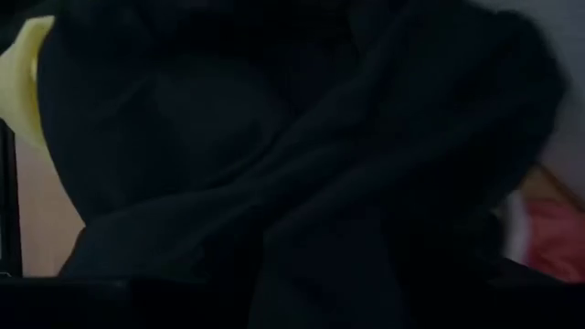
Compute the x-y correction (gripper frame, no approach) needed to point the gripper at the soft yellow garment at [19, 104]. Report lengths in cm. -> 20.3 centimetres left; 2.4 centimetres up
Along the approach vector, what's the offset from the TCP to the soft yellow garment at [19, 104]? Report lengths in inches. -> Around 4.4 inches
